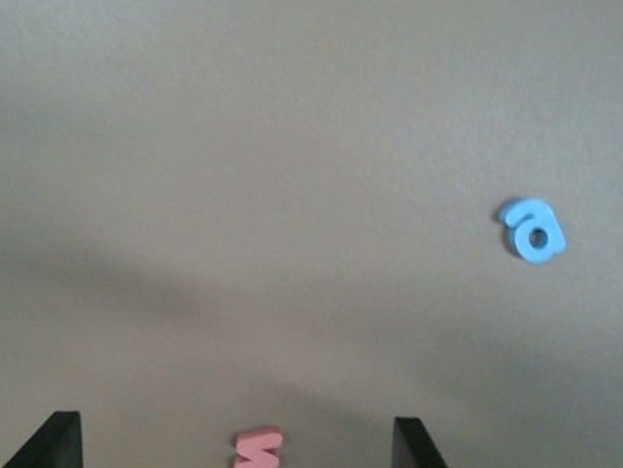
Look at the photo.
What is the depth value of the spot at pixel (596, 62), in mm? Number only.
270
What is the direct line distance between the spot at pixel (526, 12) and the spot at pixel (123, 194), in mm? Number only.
217
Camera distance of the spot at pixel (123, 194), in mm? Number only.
261
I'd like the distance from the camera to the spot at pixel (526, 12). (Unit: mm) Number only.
263
